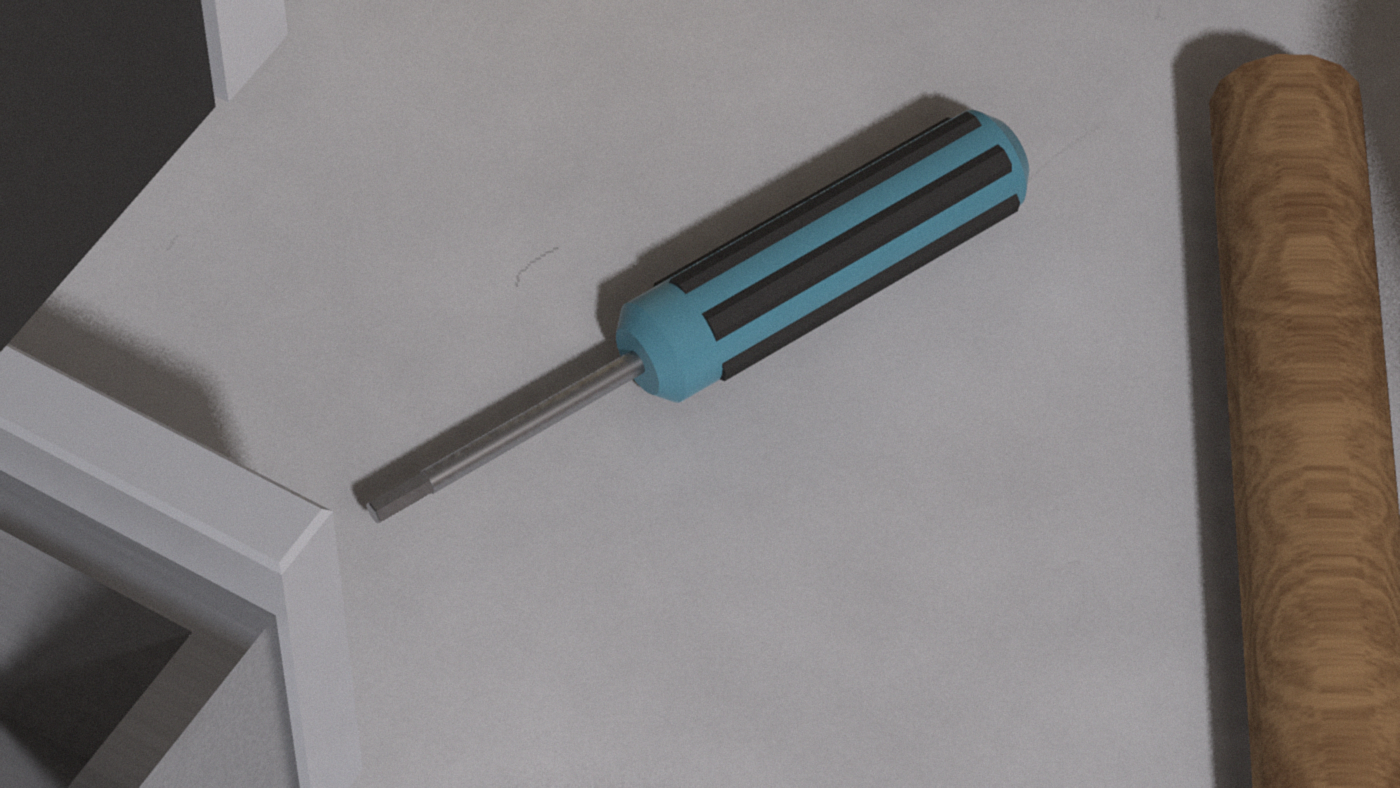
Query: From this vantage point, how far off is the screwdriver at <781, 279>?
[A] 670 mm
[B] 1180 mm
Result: A
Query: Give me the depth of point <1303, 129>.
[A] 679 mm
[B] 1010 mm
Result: A
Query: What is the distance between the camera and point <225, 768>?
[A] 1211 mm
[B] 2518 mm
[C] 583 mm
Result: C
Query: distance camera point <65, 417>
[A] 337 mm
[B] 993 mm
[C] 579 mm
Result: C
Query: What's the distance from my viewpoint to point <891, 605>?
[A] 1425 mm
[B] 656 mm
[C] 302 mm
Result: B
